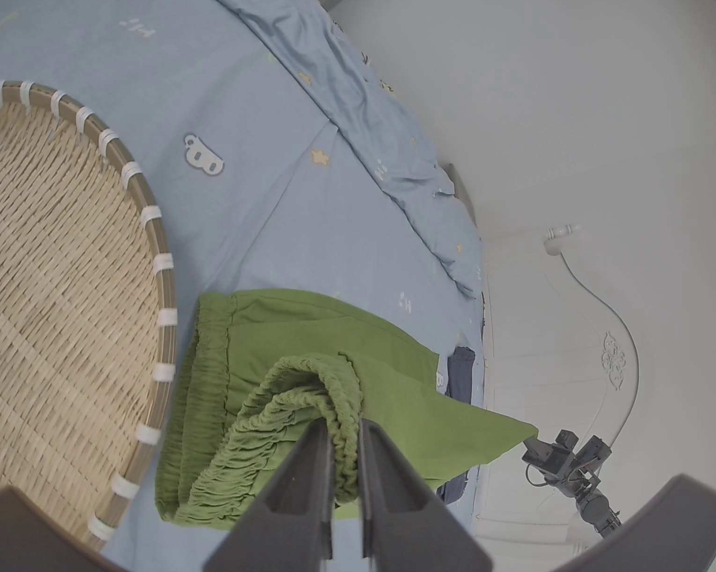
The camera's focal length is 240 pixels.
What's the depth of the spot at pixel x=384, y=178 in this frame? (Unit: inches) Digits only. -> 19.4
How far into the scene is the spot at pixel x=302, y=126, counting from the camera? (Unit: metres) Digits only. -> 0.338
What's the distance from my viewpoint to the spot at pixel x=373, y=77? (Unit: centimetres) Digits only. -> 56.6
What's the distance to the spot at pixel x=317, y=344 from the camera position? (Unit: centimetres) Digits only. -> 25.2
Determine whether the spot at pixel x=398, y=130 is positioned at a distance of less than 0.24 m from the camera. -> No.
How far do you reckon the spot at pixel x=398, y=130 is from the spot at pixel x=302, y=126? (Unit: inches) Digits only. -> 11.7
